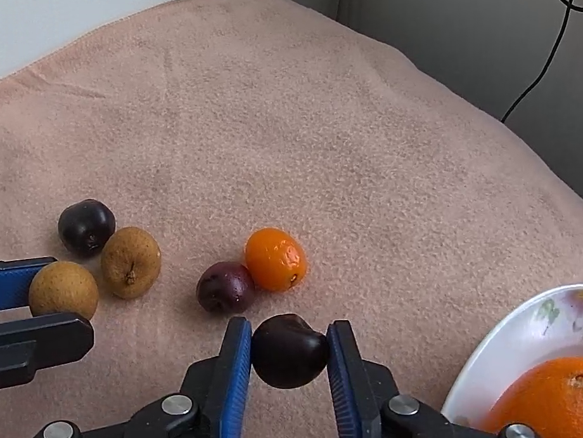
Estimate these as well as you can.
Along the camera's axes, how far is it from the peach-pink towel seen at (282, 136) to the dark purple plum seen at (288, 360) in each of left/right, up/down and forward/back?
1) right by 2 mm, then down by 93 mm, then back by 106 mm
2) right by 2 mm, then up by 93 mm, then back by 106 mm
1

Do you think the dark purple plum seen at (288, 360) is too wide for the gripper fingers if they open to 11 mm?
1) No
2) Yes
2

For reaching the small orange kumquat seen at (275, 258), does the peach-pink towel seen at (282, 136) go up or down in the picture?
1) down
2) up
1

